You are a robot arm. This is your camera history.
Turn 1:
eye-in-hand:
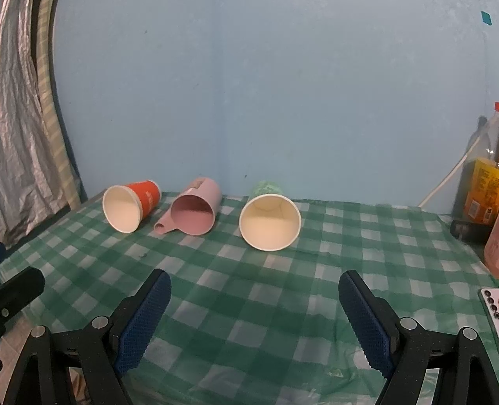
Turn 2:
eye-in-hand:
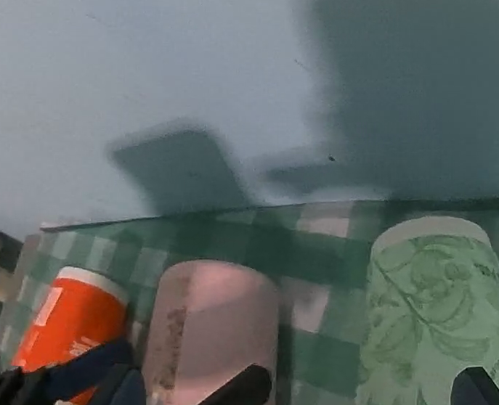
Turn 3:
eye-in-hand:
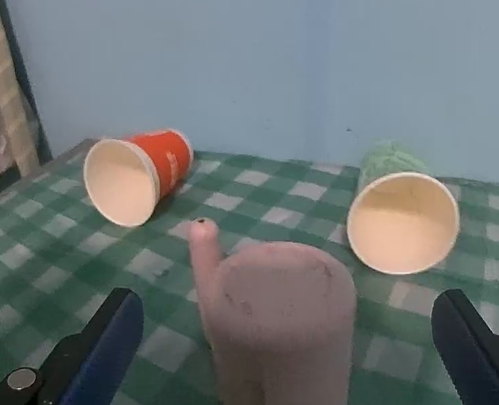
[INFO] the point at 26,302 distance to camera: 31.0 cm
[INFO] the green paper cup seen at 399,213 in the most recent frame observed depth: 34.0 cm
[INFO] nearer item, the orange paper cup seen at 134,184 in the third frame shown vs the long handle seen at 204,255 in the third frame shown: The long handle
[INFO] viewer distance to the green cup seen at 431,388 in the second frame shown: 12.9 cm
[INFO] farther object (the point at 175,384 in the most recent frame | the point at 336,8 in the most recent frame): The point at 336,8 in the most recent frame
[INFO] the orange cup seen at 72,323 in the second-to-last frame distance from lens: 27.8 cm
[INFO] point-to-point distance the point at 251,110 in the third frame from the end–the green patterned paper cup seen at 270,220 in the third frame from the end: 21.2 cm
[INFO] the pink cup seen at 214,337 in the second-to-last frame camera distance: 20.2 cm
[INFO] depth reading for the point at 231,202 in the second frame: 31.4 cm
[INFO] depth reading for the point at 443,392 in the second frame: 12.6 cm
